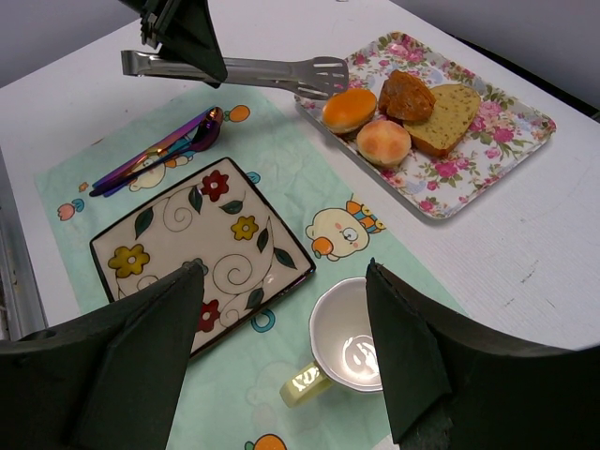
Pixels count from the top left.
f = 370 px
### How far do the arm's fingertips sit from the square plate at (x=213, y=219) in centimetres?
33 cm

